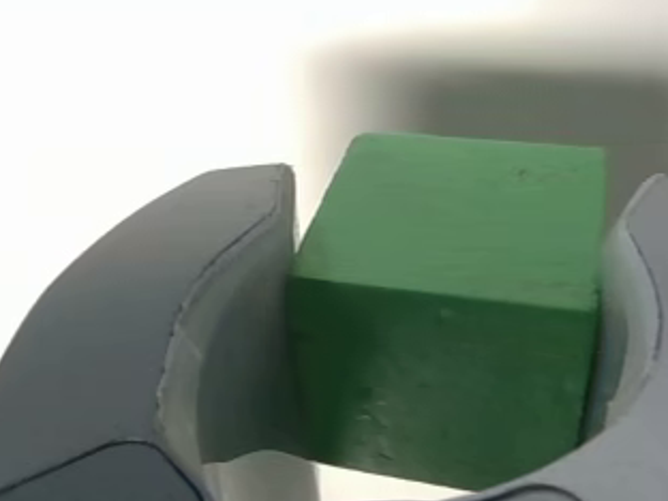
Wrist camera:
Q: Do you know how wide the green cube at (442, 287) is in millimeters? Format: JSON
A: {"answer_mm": 37}
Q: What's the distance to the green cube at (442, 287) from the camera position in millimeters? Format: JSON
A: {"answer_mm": 101}
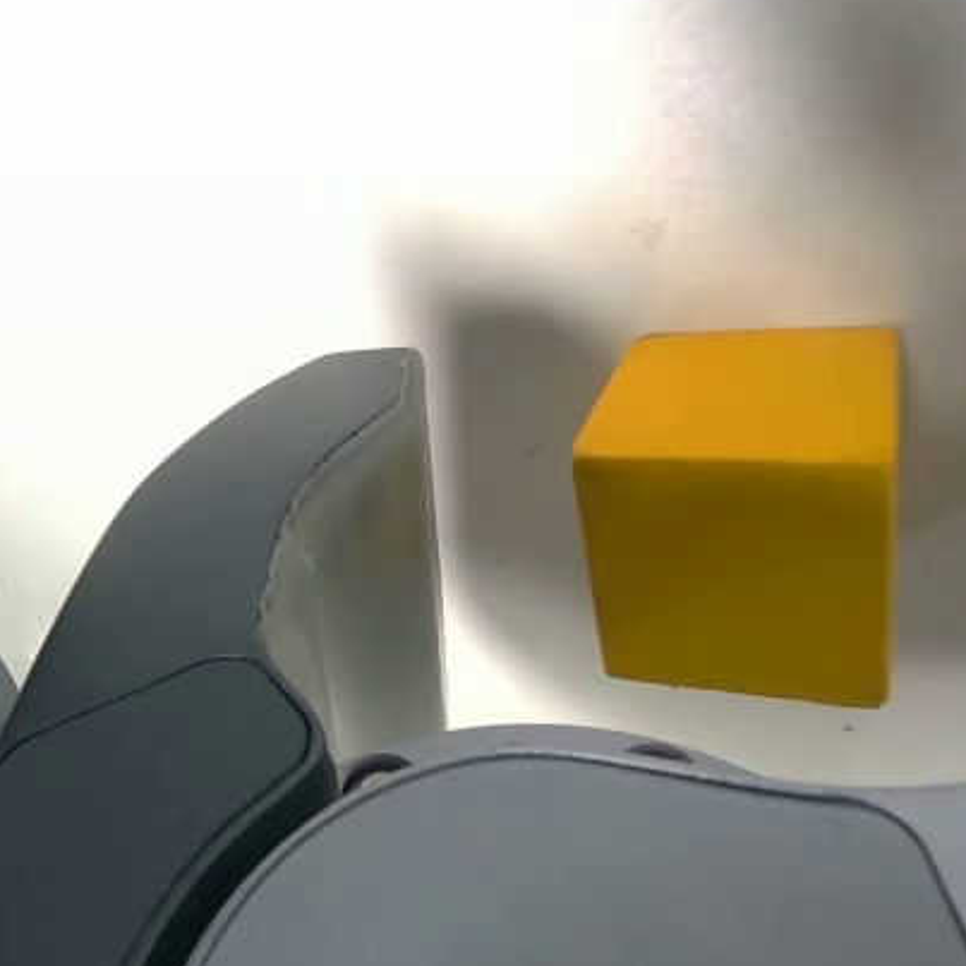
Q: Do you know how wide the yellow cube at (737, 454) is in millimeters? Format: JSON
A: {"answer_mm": 38}
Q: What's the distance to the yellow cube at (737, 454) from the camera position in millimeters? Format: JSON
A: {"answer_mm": 116}
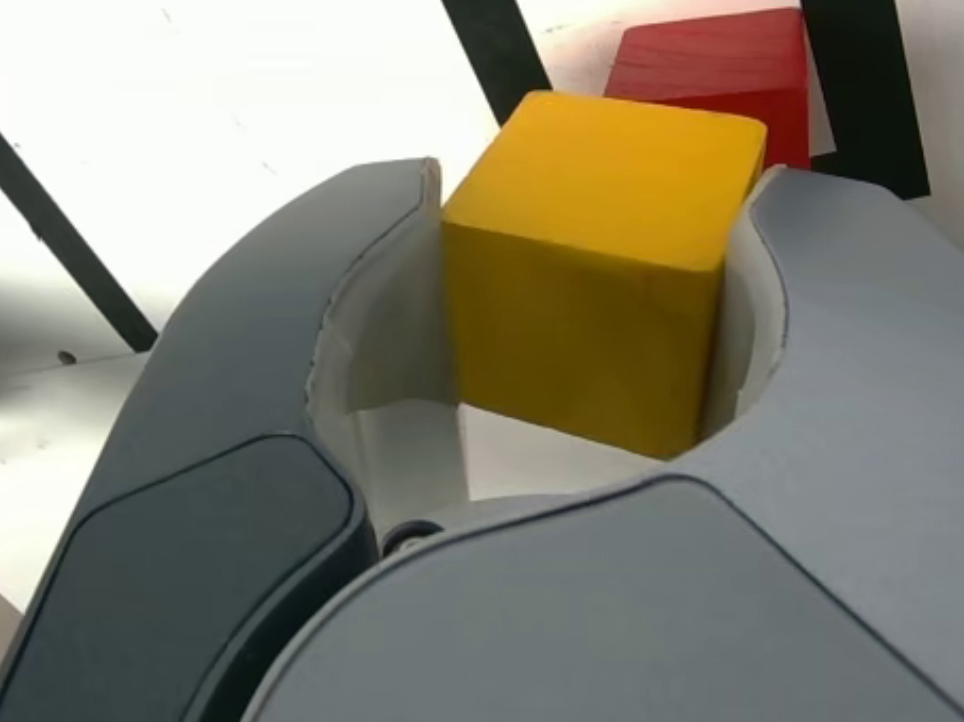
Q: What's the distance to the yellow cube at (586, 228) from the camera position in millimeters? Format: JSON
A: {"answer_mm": 104}
